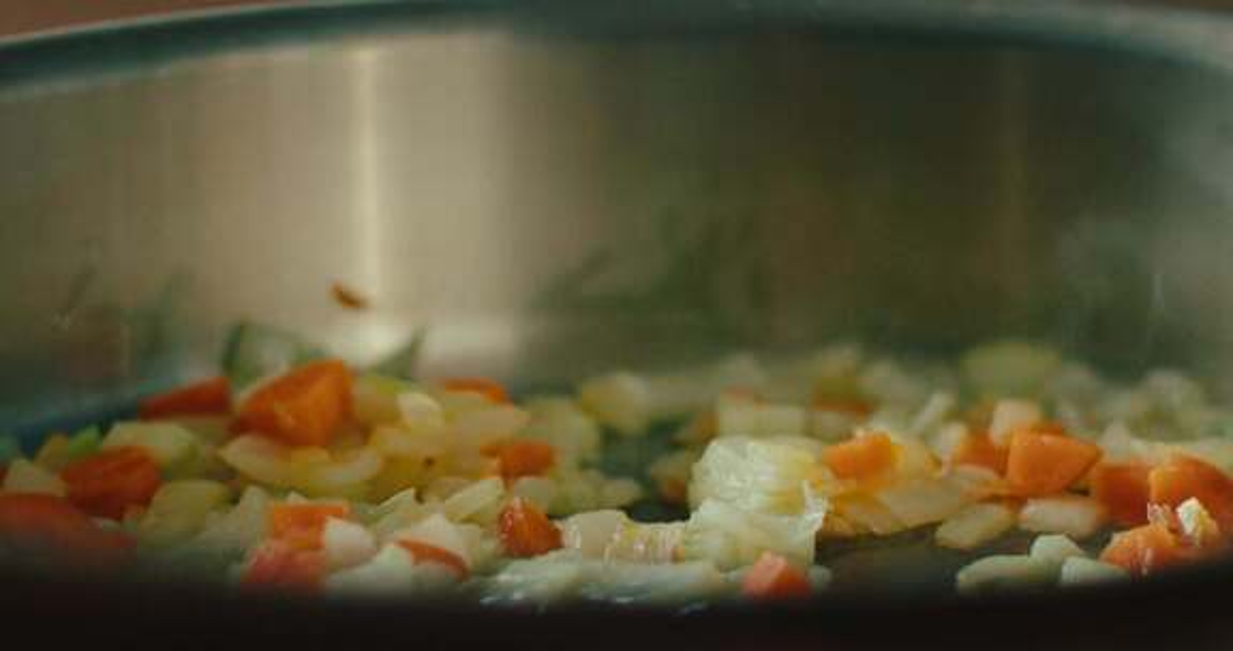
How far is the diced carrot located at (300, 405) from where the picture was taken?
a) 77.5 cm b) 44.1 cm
b)
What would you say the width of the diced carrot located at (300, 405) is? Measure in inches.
0.4 in.
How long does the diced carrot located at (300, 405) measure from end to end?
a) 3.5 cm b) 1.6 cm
b)
